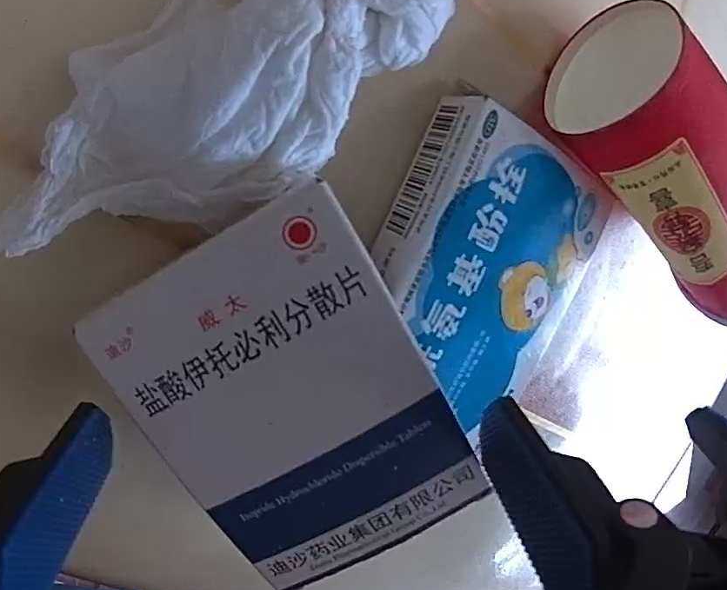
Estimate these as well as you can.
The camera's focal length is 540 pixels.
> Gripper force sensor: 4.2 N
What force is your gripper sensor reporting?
4.2 N
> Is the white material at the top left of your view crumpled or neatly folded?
Crumpled
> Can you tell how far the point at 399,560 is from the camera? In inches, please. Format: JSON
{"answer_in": 7.8}
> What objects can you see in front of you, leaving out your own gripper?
Two medicine boxes, a red paper cup, crumpled white tissue
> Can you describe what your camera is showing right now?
Your gripper's blue-and-black fingers are over a pale surface holding a white and navy medicine box, a blue box with a cartoon bear, a red paper cup and a crumpled white tissue.
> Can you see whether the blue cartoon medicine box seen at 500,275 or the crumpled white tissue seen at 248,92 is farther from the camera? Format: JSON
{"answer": "blue cartoon medicine box"}
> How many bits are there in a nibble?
Four bits
